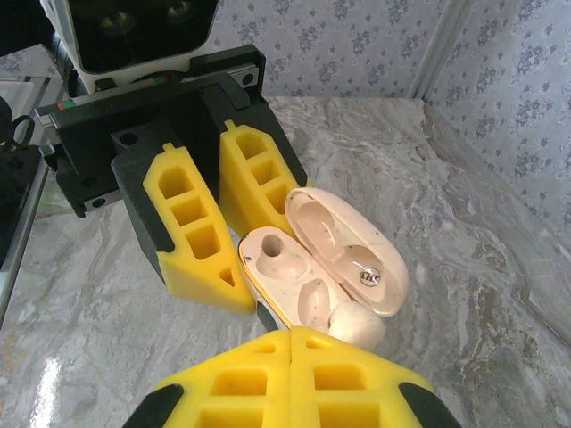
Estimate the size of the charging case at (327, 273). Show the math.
Actual span ≈ 4.2 cm
Edges: (276, 325), (374, 227)
Span in pixels = sqrt((374 - 276)^2 + (325 - 227)^2) = 139 px
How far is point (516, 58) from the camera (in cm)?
56.1
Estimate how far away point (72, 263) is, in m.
0.38
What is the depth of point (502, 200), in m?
0.57
